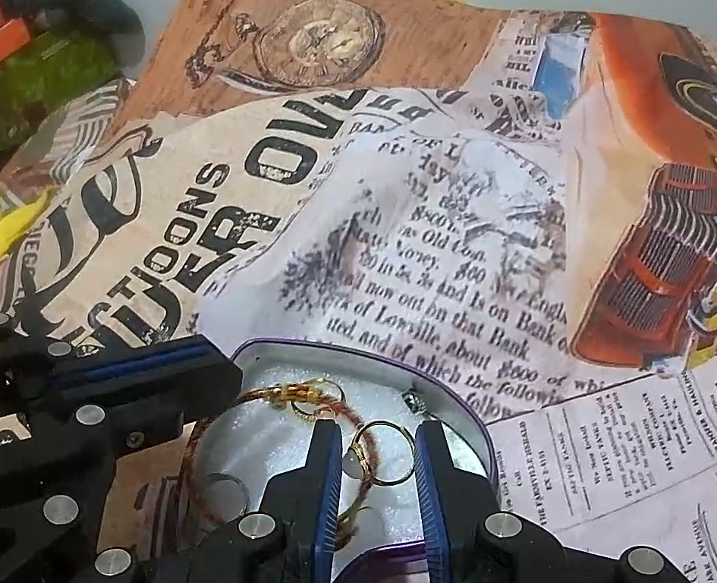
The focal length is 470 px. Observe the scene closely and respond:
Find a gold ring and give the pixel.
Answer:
[386,454]

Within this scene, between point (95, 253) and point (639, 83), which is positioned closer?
point (95, 253)

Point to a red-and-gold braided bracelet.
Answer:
(272, 395)

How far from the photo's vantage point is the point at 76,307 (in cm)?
21.4

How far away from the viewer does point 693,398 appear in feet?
0.482

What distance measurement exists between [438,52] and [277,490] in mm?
455

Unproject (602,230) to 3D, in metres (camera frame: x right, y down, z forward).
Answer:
(0.113, -0.030, 0.195)

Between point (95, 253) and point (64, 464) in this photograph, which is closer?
point (64, 464)

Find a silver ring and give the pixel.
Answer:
(223, 492)

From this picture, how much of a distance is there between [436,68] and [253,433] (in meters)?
0.374

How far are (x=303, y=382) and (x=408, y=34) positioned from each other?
16.21 inches

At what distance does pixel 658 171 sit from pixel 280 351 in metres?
0.297

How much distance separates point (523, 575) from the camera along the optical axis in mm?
58

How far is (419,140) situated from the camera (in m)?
0.225

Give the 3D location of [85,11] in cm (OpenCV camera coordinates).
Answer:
(-88.6, -92.2, 113.2)

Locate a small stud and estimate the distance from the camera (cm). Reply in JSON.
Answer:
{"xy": [414, 402], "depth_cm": 15.5}

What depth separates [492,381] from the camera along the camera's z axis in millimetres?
177

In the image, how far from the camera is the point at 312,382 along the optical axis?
163 mm

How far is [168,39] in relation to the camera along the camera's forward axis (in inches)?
19.56

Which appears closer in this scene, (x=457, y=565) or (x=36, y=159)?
(x=457, y=565)

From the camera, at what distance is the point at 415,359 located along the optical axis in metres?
0.183
